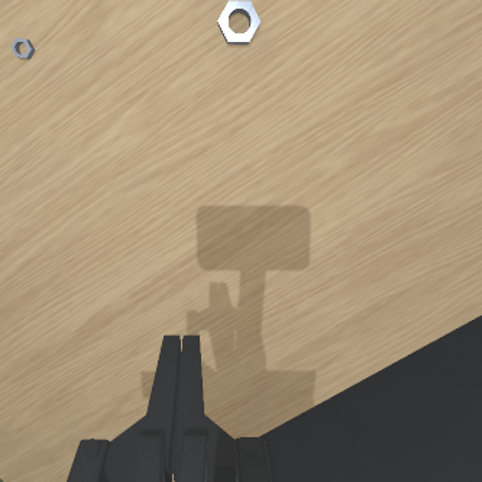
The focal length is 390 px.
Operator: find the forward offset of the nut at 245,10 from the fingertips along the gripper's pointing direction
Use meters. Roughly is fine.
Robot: Roughly 0.28 m.
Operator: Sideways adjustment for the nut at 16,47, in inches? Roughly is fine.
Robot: Looks like 6 in left.
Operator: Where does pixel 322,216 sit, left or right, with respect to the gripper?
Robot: Pretty sure it's right.
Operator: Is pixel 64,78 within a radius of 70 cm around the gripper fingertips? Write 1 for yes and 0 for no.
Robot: 1
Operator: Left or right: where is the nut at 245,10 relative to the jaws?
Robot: Pretty sure it's right.
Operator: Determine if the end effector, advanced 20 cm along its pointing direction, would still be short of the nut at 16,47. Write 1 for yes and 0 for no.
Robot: 1
